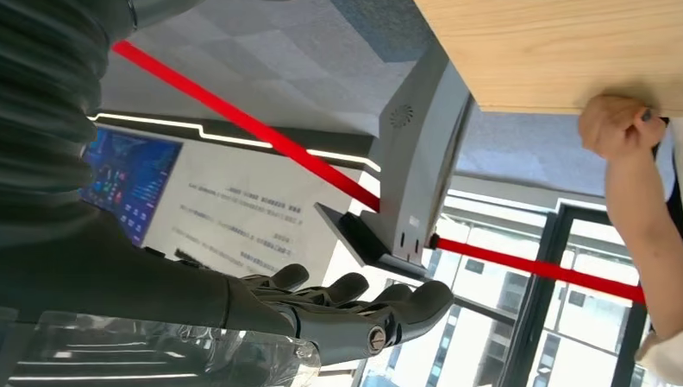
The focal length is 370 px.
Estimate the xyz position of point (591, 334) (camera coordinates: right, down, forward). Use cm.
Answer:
(212.8, 120.2, 308.8)

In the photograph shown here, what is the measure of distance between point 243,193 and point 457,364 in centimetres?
291.2

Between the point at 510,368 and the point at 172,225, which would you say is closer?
the point at 510,368

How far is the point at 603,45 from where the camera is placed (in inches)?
13.55

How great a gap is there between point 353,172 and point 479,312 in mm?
1837

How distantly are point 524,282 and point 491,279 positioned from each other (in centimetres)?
30.3

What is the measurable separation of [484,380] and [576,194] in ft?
6.09

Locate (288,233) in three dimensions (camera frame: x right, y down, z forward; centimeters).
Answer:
(-51.9, 39.5, 365.2)

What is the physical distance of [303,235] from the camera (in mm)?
3533

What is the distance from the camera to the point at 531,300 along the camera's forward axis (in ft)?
10.59

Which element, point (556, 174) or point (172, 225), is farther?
point (172, 225)

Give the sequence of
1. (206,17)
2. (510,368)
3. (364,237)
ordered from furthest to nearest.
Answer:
(510,368) → (206,17) → (364,237)

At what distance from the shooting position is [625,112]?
38.9 cm

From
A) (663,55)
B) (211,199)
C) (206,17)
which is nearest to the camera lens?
(663,55)

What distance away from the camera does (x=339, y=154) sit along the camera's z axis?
141.95 inches

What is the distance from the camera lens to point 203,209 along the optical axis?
15.196ft

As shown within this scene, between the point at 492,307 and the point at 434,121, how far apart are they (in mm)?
2881

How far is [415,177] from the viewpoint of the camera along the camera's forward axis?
4.005 ft

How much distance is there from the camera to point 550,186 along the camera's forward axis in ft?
9.87

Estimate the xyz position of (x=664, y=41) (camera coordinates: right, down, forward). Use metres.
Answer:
(0.278, -0.130, 0.317)

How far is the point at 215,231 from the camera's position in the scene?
4.33m

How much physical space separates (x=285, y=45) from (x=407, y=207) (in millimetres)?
1544

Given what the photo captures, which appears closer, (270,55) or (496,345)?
(270,55)
